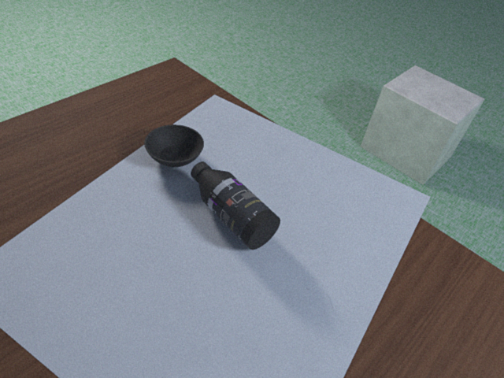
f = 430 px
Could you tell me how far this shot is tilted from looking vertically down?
45 degrees
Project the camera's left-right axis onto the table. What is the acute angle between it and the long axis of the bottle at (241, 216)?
49 degrees
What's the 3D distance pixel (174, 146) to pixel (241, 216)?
21.8cm
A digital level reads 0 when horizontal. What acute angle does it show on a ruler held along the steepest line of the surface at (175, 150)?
0 degrees
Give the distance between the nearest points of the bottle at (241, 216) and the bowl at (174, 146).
2.4cm
